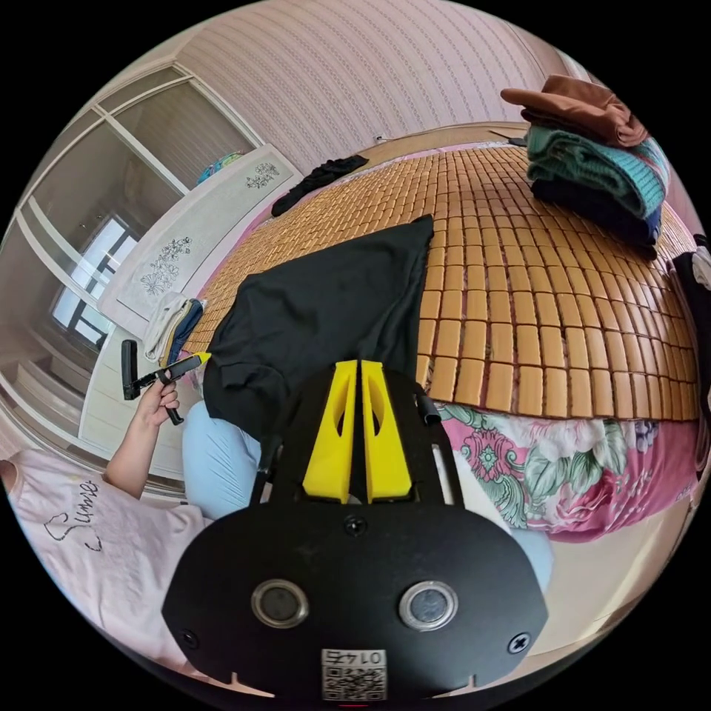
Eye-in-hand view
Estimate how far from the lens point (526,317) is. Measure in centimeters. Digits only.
17.8
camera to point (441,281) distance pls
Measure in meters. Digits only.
0.253
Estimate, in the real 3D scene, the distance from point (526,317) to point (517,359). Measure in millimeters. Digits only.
54
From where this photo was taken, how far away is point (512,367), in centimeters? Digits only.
16.9
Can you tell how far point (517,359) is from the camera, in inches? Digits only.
6.7
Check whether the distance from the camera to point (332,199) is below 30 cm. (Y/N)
N
